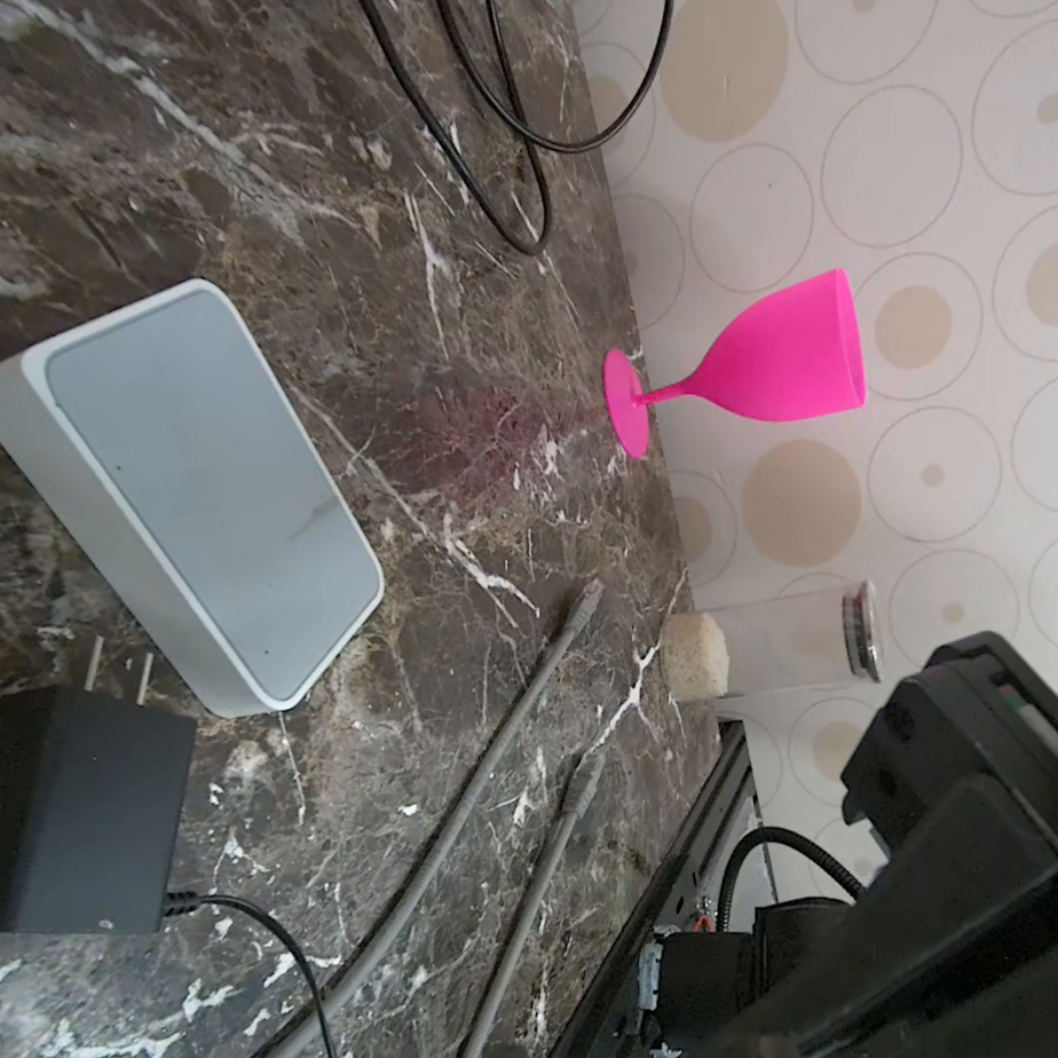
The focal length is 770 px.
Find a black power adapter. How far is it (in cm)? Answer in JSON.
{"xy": [70, 821], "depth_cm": 16.6}
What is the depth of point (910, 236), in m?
0.603
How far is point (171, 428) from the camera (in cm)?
20.3
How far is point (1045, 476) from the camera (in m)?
0.615
